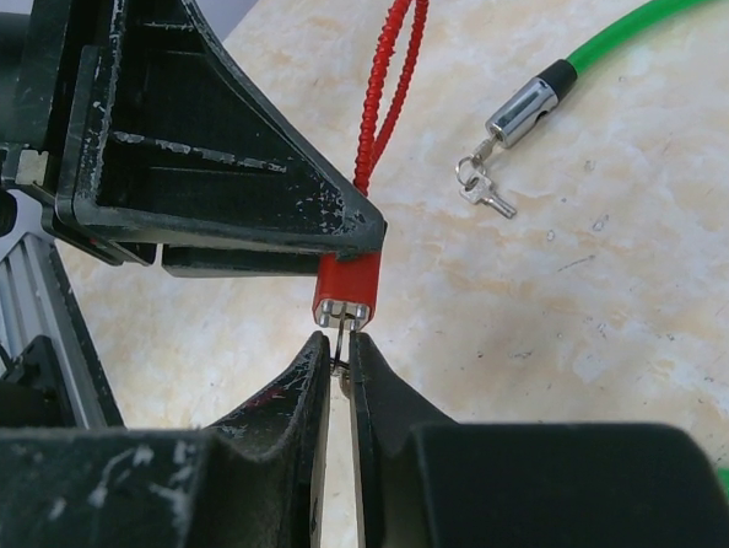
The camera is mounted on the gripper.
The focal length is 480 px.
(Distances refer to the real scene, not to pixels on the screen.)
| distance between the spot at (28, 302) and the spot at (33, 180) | 0.514m |
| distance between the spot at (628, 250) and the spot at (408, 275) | 0.121m |
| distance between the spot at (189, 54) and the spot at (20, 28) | 0.050m |
